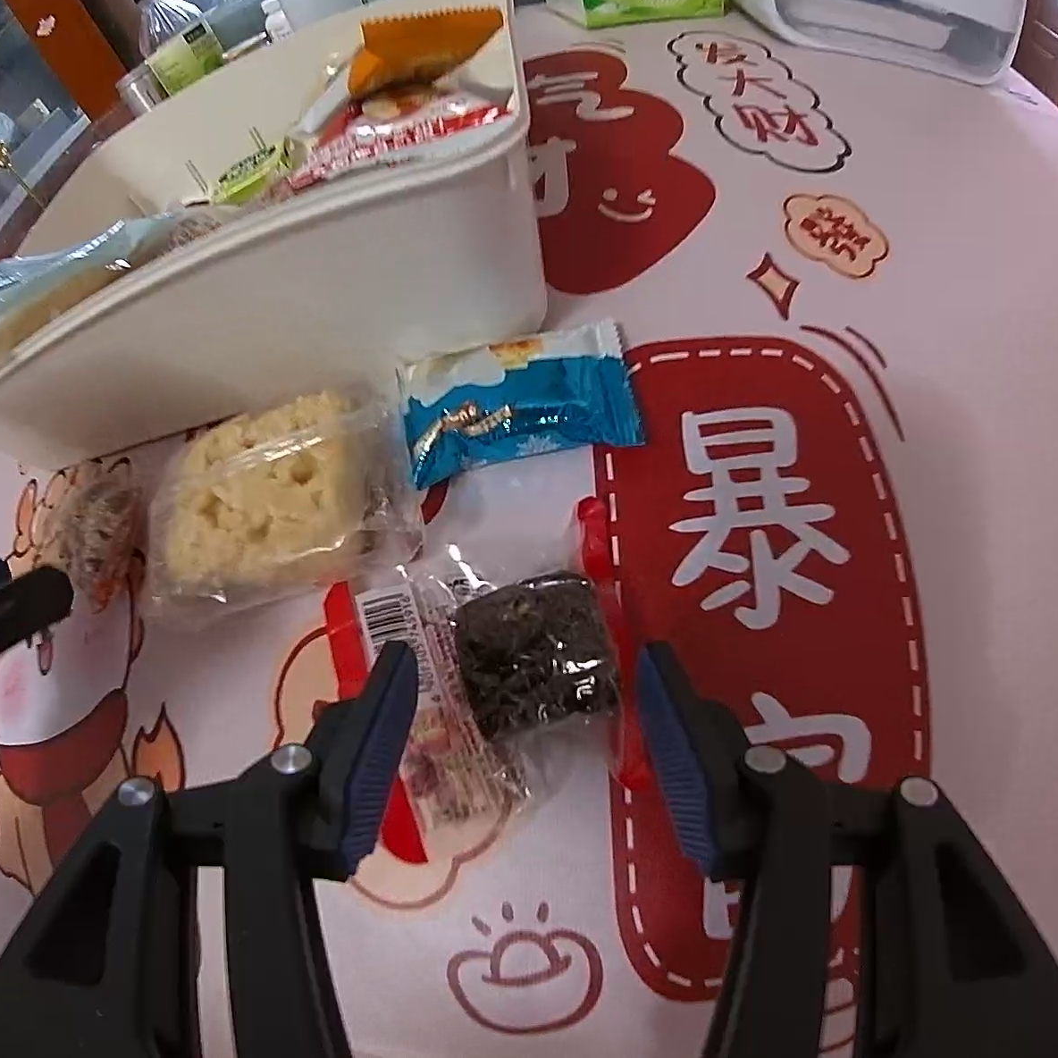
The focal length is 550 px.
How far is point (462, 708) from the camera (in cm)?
14.3
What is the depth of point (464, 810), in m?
0.135
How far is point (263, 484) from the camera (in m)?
0.153
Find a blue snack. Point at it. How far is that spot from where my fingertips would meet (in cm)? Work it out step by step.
Where the fingertips would meet: pixel (529, 662), depth ≈ 12.9 cm
Blue snack: pixel (550, 390), depth ≈ 15.7 cm
Ahead = object depth − fingertip depth = 15.7 − 12.9 = 2.8 cm
Right of the fingertips ≈ 0.6 cm
Down from the fingertips ≈ -7.2 cm
Straight-line distance = √(ahead² + right² + down²) = √(2.8² + 0.6² + (-7.2)²) = 7.7 cm
